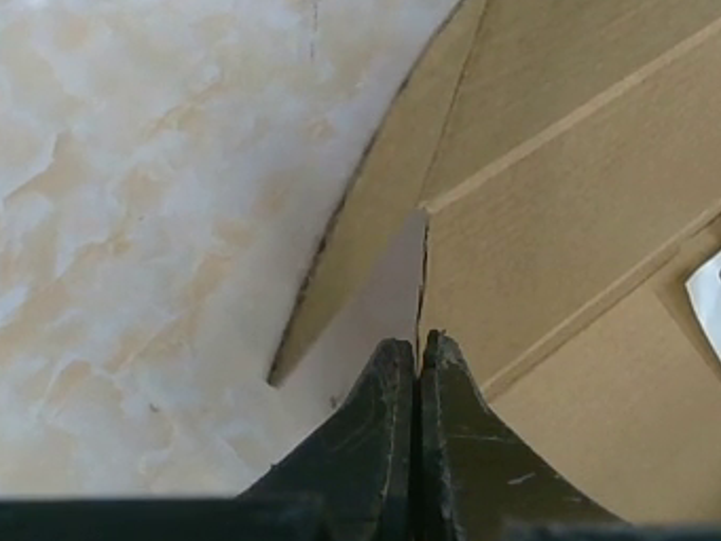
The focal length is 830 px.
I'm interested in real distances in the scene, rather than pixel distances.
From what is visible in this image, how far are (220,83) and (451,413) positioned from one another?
0.20 m

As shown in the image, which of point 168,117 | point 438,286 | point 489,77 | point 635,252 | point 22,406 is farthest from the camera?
point 168,117

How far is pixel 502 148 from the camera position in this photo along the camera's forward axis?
13.2cm

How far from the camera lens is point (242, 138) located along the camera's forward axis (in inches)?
10.70

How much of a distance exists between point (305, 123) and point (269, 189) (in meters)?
0.03

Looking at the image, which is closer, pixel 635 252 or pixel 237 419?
pixel 635 252

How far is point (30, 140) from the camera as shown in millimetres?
258

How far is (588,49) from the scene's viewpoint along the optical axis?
127 mm

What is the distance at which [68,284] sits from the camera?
0.25 m

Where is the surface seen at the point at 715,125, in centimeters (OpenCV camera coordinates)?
(8.2, -3.4, 18.5)

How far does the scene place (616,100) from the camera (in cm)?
14.5

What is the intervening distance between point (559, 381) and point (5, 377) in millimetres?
169

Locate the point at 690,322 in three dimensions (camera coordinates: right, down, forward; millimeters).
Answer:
(116, 18, 284)

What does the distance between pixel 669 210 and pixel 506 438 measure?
128 mm

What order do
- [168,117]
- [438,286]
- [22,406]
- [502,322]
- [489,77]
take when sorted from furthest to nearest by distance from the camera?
1. [168,117]
2. [22,406]
3. [502,322]
4. [438,286]
5. [489,77]

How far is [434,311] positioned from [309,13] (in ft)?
0.54

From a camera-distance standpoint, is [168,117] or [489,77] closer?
[489,77]

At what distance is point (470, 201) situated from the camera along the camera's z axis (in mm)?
137

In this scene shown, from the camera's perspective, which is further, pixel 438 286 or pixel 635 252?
pixel 635 252

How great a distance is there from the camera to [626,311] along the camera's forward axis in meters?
0.28

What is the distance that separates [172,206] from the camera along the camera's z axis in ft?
0.86

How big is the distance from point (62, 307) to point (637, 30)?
0.18 meters

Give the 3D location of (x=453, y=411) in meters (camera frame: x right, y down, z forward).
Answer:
(0.012, 0.018, 0.106)
